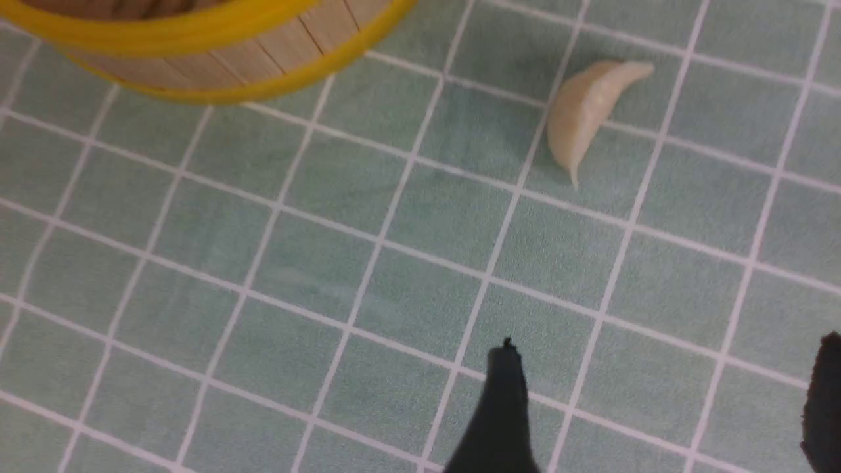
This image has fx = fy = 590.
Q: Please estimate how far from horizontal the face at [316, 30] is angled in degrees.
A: 84
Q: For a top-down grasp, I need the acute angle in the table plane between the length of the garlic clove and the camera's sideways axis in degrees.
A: 56
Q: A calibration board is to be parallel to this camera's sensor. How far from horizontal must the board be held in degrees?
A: 12
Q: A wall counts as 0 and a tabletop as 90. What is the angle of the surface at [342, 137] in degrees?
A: 90
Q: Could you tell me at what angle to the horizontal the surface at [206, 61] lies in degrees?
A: 87
